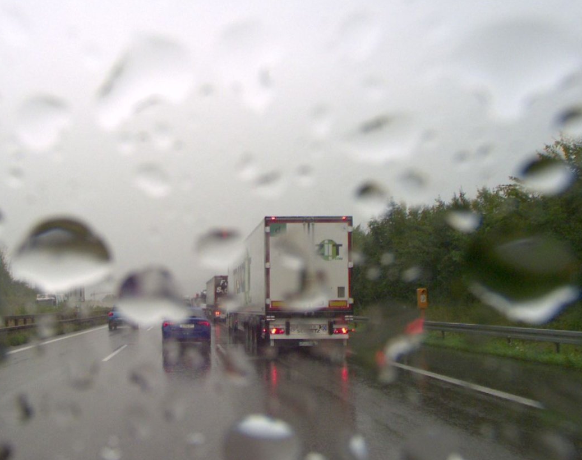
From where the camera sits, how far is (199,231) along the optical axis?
45.4m

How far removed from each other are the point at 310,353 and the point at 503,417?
33.4 m

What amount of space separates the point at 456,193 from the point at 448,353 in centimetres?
1377

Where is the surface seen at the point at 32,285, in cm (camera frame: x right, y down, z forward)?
(-1952, 395, 3764)

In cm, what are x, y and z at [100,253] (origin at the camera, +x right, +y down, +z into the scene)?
(-1490, 174, 3999)

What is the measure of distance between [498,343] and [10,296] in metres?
32.6

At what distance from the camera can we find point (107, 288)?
39.9m

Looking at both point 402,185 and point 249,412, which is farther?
point 402,185

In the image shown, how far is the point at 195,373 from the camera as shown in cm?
1780

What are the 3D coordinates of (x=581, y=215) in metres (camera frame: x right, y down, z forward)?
(9.19, -0.29, 20.73)

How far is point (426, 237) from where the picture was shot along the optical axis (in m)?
32.0

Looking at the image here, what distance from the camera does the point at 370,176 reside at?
1666 cm

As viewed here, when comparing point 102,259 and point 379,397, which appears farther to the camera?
point 102,259

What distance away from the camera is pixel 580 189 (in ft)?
70.2

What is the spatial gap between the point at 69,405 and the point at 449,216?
28.7 m

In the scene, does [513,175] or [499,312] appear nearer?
[499,312]

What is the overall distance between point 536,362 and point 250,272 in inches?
298

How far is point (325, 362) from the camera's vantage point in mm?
40114

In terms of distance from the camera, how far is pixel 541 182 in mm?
23244

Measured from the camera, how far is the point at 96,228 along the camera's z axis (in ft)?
131

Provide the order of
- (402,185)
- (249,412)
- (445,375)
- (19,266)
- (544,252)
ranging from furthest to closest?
(19,266)
(544,252)
(402,185)
(249,412)
(445,375)

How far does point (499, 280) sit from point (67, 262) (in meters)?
29.3

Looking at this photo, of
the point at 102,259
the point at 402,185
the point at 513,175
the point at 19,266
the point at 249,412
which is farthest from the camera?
the point at 102,259
